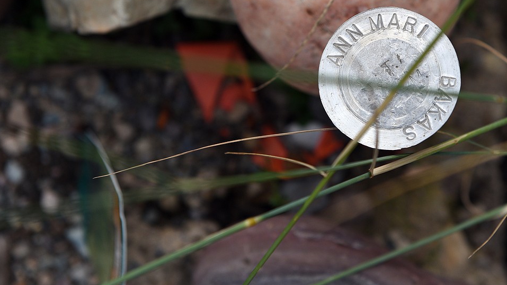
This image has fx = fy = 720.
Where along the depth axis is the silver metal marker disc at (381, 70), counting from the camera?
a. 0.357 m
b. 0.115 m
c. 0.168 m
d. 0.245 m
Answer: d
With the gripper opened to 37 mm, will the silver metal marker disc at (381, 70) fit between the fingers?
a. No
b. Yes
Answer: a
